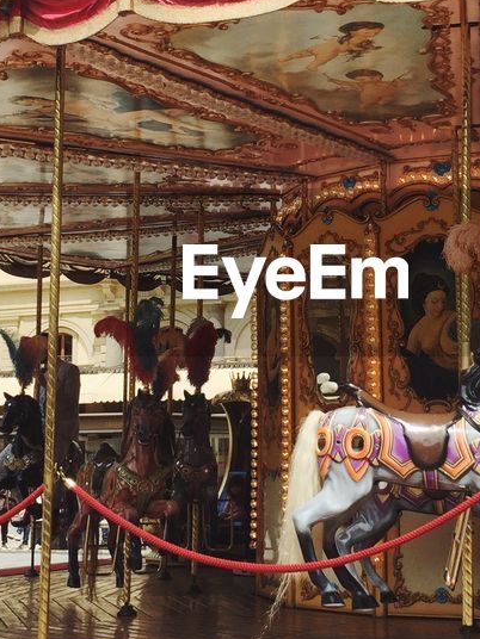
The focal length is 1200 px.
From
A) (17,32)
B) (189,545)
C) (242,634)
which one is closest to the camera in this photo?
(17,32)

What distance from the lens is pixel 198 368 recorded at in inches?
433

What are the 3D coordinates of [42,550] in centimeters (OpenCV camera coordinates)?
(-99, 116, 615)

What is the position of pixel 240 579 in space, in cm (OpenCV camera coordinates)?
(1, 253, 1183)

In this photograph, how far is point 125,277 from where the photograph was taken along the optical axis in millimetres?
15824

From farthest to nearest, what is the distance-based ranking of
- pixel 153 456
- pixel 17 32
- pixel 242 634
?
pixel 153 456, pixel 242 634, pixel 17 32

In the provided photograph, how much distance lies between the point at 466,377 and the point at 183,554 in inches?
75.9

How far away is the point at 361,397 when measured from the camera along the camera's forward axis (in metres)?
6.76

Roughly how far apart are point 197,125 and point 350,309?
1898mm

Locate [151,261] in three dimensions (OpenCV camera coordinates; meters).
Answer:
(-1.15, -0.76, 15.71)

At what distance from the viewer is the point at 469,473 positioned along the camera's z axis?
653 cm

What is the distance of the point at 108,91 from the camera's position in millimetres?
8146

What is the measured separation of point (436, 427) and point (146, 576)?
19.7ft

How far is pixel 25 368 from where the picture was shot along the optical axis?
1102 centimetres

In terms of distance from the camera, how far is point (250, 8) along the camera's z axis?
5.58 metres

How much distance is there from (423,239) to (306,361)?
1.46m

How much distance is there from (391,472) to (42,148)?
15.2ft

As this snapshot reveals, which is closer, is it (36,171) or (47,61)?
(47,61)

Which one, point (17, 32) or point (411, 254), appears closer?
point (17, 32)

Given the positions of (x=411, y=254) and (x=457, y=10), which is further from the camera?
(x=411, y=254)

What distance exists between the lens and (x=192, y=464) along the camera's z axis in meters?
10.7

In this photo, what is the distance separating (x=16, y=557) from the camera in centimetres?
2049

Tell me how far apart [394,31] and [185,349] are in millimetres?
4657
